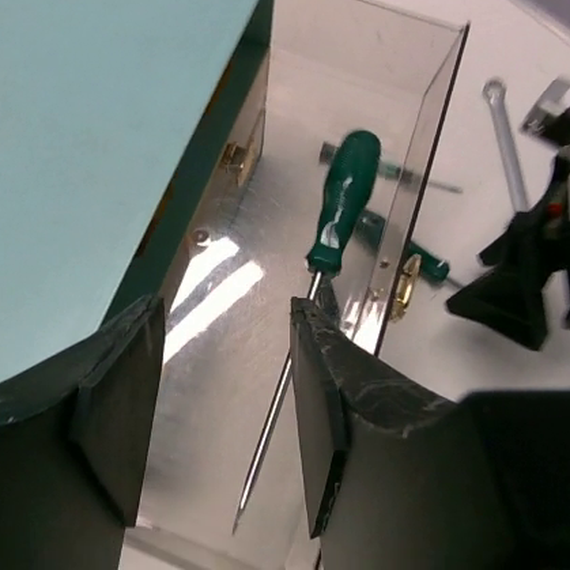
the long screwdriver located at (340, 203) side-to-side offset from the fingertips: 6 centimetres right.
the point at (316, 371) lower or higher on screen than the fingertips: Lower.
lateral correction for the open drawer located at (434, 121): 11 centimetres right.
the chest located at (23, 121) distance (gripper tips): 19 centimetres.
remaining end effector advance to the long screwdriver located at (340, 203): 15 centimetres.
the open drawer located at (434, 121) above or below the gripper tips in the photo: Above.
